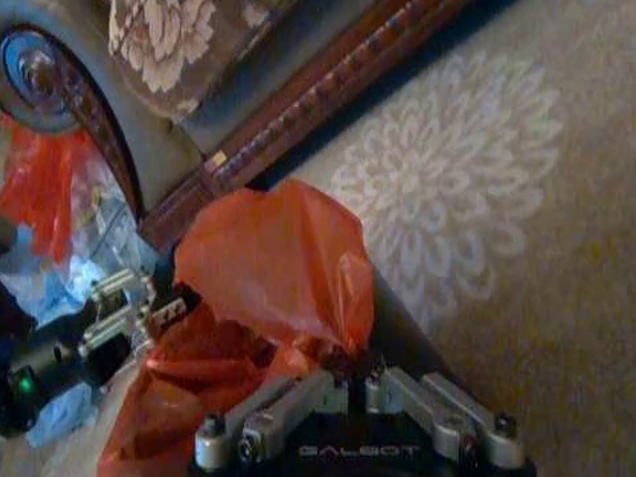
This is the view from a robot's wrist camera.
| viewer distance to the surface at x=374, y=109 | 0.89 meters. |
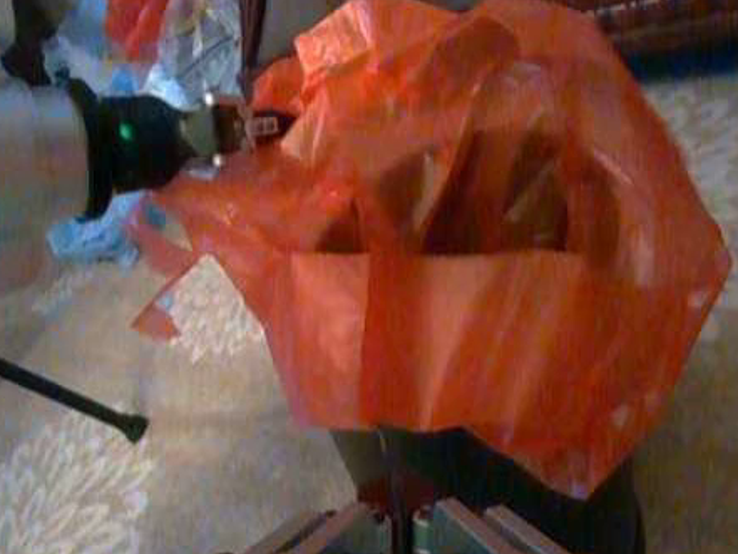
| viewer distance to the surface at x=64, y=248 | 1.15 meters. |
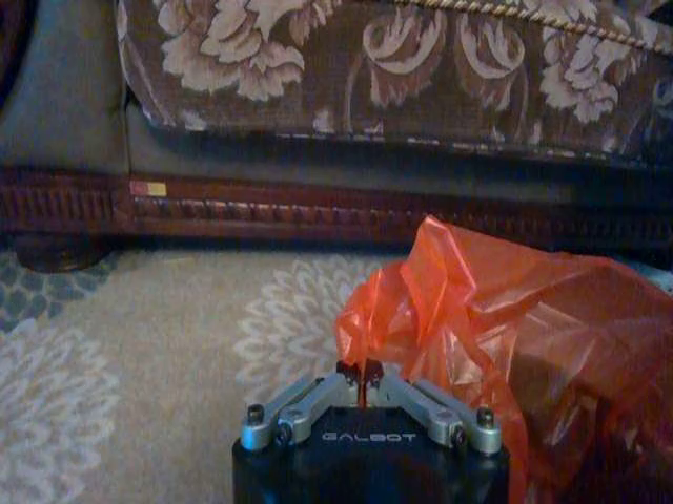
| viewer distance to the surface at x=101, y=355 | 0.54 meters. |
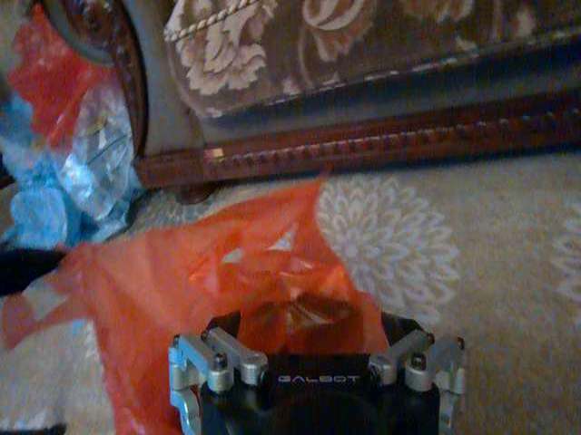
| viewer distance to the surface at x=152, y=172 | 0.91 meters. |
